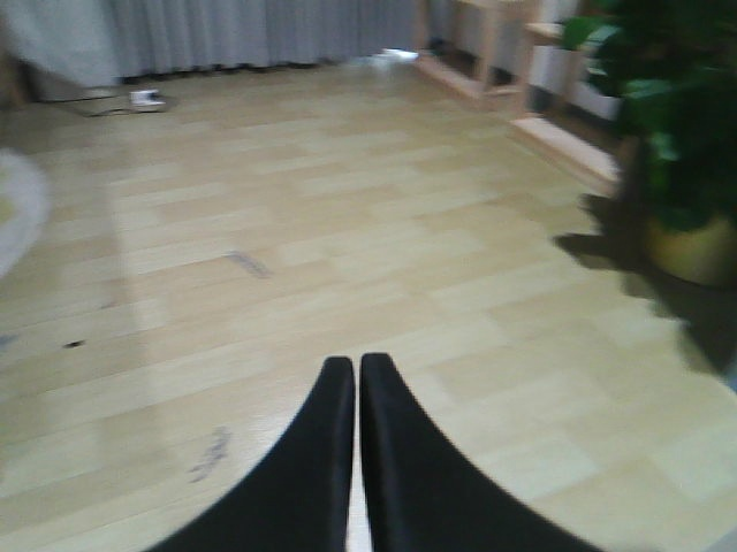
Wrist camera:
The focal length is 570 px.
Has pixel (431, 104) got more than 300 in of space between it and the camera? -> no
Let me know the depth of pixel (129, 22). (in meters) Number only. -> 2.737
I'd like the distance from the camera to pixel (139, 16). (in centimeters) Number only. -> 276.1
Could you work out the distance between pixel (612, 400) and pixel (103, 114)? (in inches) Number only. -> 92.0
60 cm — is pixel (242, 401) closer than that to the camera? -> no
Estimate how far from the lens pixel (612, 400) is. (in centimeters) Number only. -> 129.9
